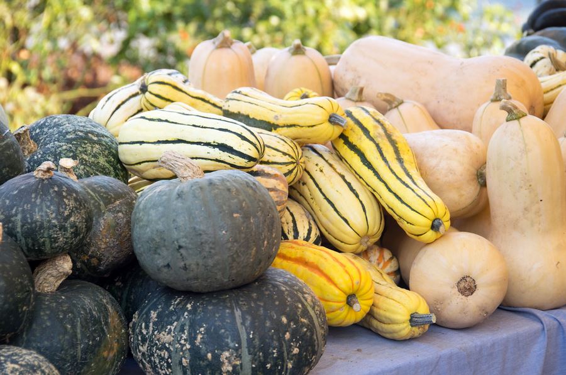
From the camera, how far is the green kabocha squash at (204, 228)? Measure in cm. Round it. The depth is 92 cm.
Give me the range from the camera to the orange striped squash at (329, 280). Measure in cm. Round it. Approximately 107 cm.
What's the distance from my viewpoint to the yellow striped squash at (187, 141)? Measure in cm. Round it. About 112 cm from the camera.
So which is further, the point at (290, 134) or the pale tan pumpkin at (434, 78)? I'd go with the pale tan pumpkin at (434, 78).
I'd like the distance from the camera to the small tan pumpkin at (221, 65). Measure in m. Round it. It's roughly 1.50 m from the lens.
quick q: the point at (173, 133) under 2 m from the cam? Yes.
